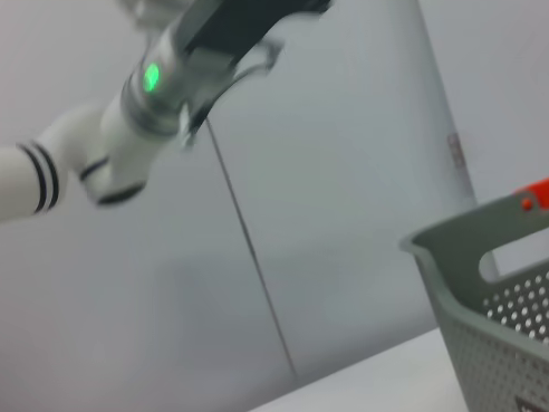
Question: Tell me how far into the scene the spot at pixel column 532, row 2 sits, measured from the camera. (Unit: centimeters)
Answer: approximately 76.6 centimeters

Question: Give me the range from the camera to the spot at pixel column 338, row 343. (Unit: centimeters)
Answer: approximately 87.2 centimeters

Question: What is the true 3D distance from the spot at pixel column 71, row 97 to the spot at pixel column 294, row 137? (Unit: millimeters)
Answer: approximately 266 millimeters

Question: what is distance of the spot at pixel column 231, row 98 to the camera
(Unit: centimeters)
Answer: approximately 81.6 centimeters

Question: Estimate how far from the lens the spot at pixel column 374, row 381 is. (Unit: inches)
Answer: approximately 30.3 inches

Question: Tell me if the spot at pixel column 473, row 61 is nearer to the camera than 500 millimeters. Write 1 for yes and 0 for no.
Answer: 0

